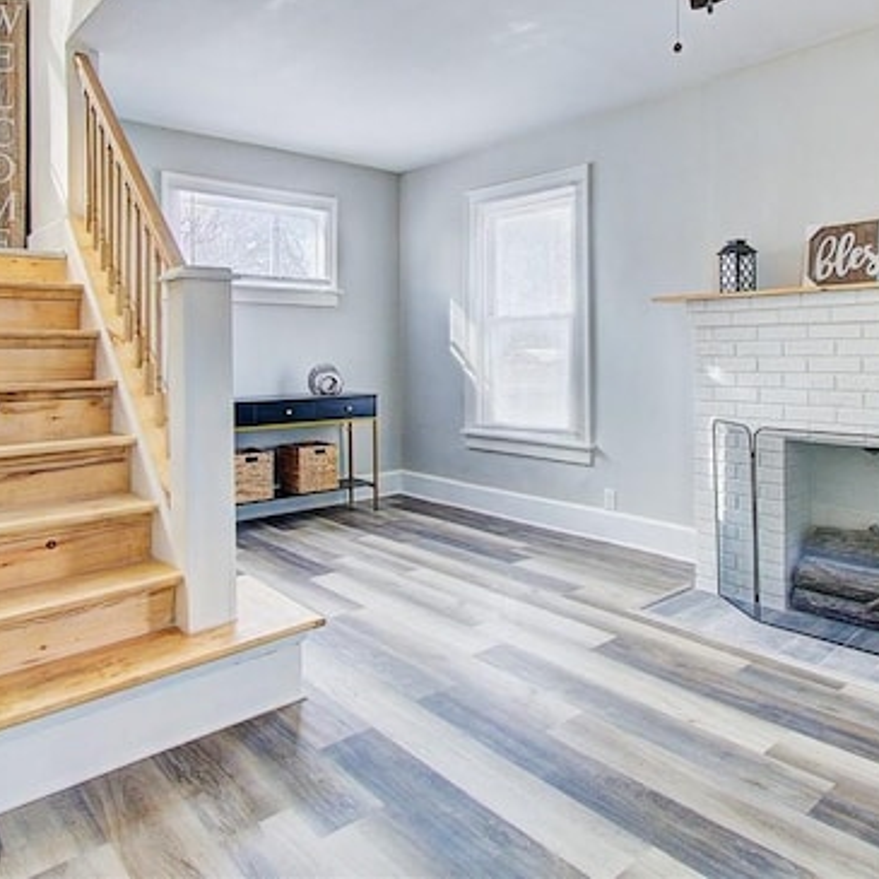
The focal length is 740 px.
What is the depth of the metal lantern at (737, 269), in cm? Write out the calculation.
Endpoints: (737, 238), (737, 293)
True size: about 25.8 cm
Size in pixels = 293 - 238 = 55 px
Distance = focal length * true size / size in pixels = 740 * 25.8 / 55 = 347.1 cm
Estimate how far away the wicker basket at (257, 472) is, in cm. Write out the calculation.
Endpoints: (254, 447), (254, 503)
True size: about 34.0 cm
Size in pixels = 503 - 447 = 56 px
Distance = focal length * true size / size in pixels = 740 * 34.0 / 56 = 449.3 cm
